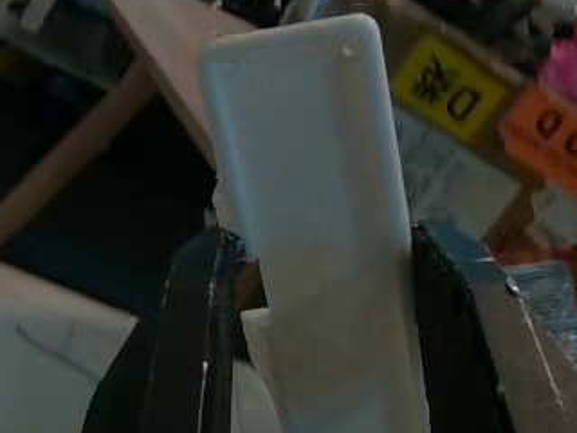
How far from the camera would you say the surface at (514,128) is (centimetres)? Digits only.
55.4
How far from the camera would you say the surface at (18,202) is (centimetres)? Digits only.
98.5
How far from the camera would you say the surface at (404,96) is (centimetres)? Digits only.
53.3
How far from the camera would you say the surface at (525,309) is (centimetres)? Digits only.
8.4
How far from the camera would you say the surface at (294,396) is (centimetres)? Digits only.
11.8
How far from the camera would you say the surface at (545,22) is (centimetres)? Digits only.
57.7
